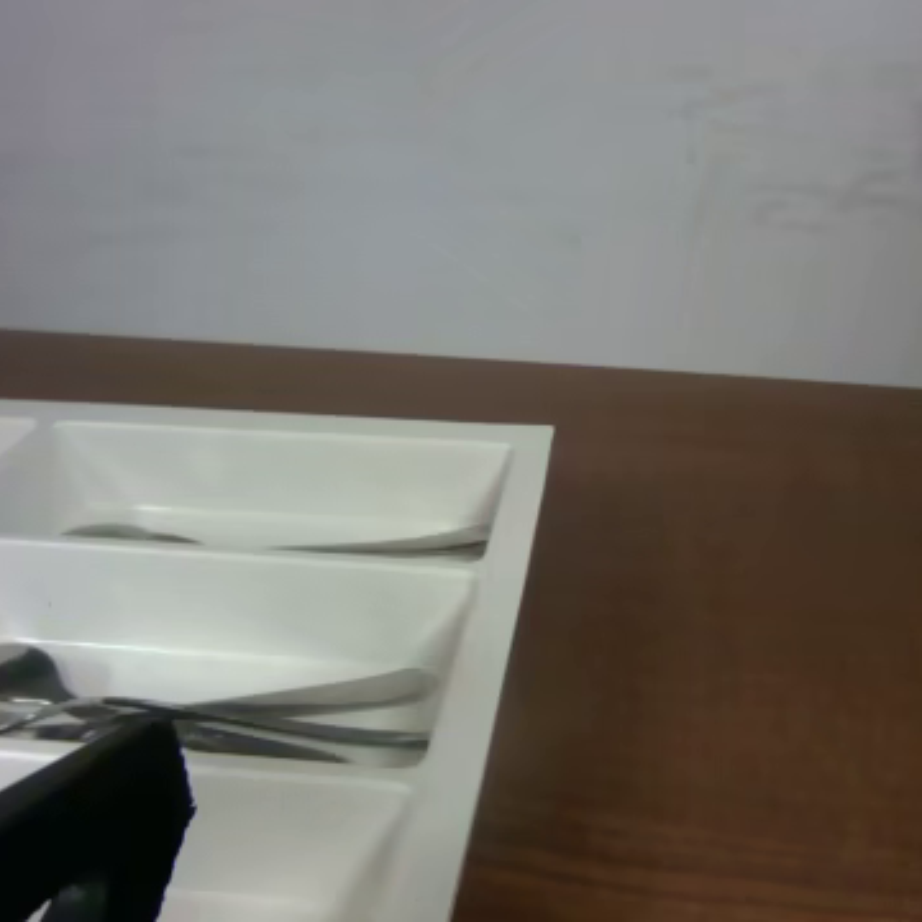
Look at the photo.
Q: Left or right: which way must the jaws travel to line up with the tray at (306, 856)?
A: left
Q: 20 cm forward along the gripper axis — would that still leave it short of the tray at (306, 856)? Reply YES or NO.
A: NO
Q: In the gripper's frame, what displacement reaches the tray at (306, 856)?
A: left 8.2 cm, then down 14.4 cm, then forward 10.6 cm
